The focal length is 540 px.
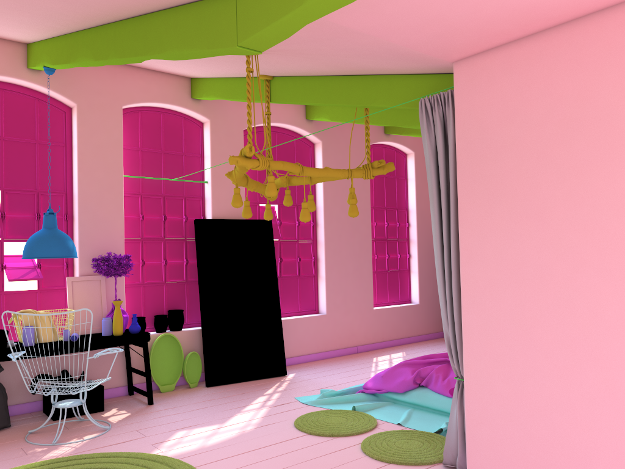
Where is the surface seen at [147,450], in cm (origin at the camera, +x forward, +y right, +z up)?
(467, -142, -181)

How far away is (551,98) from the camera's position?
3.15 m

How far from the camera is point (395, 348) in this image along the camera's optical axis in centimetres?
952

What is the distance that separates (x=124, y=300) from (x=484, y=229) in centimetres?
477

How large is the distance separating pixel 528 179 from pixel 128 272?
4.69 meters

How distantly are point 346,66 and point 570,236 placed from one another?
7.63ft

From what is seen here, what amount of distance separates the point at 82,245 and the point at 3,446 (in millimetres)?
2364

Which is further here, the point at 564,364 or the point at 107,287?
the point at 107,287

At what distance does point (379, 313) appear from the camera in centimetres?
955

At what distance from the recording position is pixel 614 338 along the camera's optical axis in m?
2.88

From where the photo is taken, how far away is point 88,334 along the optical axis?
627 cm

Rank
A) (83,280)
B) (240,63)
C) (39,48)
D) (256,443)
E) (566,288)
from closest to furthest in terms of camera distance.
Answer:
1. (566,288)
2. (256,443)
3. (240,63)
4. (39,48)
5. (83,280)

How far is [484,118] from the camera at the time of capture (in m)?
3.49

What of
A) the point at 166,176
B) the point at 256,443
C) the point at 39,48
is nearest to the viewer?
the point at 256,443

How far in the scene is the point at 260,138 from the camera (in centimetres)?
836

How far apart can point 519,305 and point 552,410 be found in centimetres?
63

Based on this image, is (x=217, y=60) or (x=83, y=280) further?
(x=83, y=280)

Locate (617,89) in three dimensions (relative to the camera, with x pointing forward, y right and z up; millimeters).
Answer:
(2872, 1618, 802)

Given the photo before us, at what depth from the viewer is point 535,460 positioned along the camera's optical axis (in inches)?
127

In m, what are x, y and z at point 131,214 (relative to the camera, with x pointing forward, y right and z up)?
(7.02, -2.35, 0.35)

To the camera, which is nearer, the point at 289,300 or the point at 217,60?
the point at 217,60

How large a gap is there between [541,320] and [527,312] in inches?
3.6

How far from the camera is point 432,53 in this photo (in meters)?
3.50
